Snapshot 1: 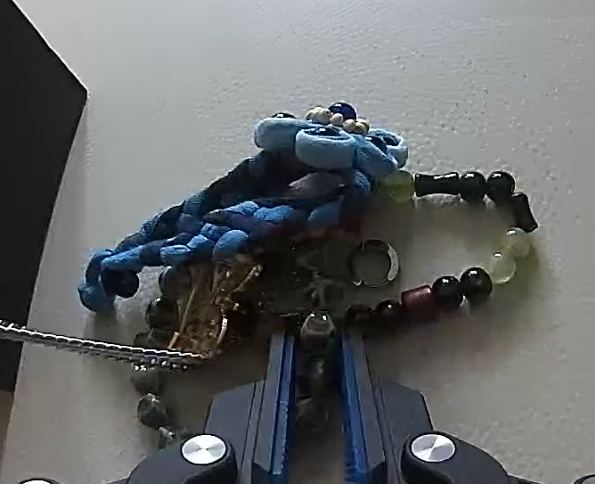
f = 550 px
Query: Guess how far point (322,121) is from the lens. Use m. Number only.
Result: 0.127
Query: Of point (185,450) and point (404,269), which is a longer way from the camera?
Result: point (404,269)
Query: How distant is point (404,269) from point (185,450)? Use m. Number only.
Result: 0.075
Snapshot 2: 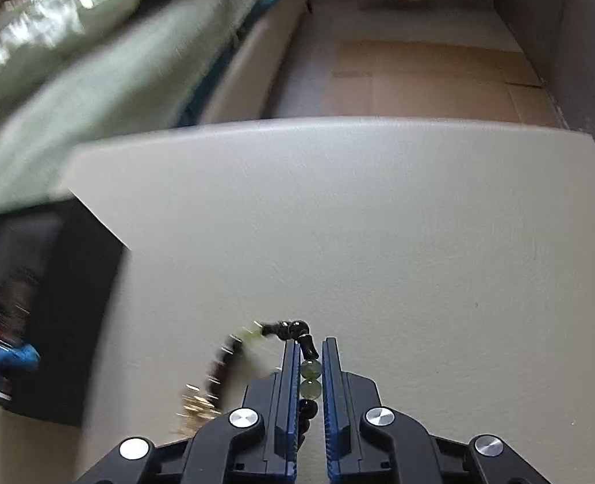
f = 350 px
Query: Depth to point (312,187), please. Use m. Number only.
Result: 0.202
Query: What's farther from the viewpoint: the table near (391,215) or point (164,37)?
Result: point (164,37)
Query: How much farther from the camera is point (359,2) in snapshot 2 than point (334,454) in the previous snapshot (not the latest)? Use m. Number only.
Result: 1.225
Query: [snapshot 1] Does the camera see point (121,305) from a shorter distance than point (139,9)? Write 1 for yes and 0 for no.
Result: 1
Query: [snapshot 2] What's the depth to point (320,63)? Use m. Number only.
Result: 1.094
